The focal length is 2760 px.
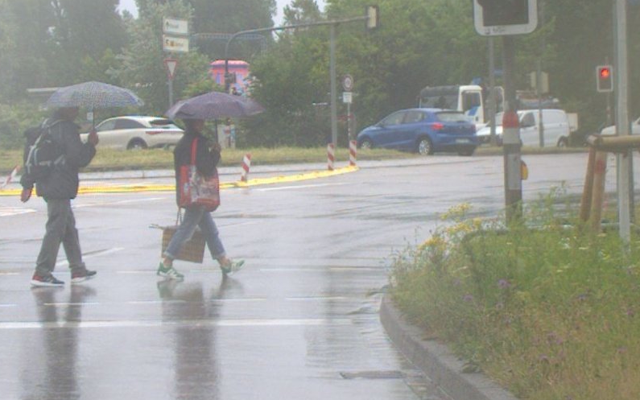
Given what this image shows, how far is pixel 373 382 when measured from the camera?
206ft

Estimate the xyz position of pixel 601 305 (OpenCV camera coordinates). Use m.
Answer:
(1.61, 0.60, 15.80)

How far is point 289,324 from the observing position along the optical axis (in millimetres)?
62717

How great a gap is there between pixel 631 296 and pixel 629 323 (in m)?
0.50

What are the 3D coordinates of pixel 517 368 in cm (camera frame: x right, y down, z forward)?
(107, 91, 1499)

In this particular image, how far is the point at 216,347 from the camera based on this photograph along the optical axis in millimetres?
25479

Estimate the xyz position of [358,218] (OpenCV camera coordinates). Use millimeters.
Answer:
(875, 415, 62863)

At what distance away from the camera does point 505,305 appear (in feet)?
54.4

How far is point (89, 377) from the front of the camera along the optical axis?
80.0ft

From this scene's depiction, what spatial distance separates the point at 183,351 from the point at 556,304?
9620 millimetres

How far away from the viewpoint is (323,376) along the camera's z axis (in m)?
62.8

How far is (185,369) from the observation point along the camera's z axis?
83.1 feet

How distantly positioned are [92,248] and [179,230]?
3.96ft

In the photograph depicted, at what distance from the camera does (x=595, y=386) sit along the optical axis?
13.4m

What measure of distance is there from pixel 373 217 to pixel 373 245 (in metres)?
7.88

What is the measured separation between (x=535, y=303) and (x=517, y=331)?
613 millimetres

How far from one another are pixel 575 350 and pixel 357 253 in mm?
49054

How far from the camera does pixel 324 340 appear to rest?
6281cm
